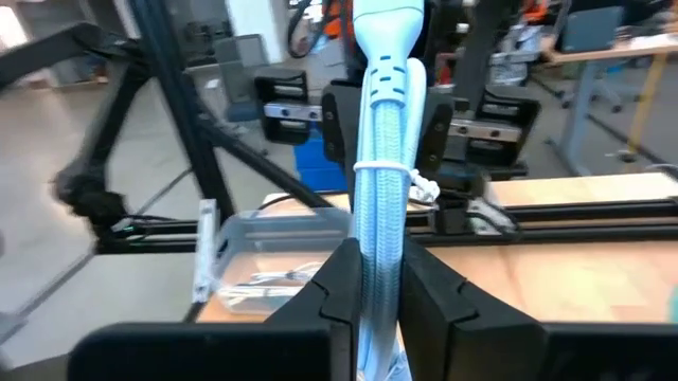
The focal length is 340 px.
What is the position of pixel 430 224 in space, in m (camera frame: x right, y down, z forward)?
(0.142, 0.051, 0.536)

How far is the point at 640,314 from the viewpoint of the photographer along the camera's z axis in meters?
0.378

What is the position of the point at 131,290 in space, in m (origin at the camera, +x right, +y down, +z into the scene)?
(-1.114, 0.525, 1.804)

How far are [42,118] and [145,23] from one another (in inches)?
234.07

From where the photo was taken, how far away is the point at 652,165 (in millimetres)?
2129

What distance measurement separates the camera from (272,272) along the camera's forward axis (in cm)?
49.2

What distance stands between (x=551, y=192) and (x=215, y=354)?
682mm

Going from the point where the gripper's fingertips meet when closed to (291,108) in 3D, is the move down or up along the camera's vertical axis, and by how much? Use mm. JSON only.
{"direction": "up", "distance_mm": 77}

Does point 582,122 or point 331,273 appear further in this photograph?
point 582,122

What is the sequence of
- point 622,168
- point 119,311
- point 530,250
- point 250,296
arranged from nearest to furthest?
point 250,296, point 530,250, point 119,311, point 622,168

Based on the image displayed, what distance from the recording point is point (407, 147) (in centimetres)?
9.7

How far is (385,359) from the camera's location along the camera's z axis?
0.092 meters

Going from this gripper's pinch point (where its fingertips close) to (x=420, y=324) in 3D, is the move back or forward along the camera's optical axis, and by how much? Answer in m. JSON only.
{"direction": "back", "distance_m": 0.035}

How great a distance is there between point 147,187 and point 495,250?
2.996 metres

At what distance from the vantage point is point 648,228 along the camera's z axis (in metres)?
0.467

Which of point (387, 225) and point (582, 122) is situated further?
point (582, 122)

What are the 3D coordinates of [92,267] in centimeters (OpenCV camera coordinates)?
(-149.2, 45.2, 203.0)

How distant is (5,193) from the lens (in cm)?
313.8

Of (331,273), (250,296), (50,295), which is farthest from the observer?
(50,295)

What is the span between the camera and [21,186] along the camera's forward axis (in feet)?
10.544

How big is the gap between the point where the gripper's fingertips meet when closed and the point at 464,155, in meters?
0.166

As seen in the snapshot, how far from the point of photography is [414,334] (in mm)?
77

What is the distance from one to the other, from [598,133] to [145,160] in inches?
158.20

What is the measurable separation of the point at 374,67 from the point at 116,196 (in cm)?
64.6

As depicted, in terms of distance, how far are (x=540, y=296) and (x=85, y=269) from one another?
7.928 ft

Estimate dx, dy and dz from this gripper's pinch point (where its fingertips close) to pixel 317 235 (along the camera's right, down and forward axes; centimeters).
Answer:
(-4.7, 4.9, 42.7)

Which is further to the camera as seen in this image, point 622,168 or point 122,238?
point 622,168
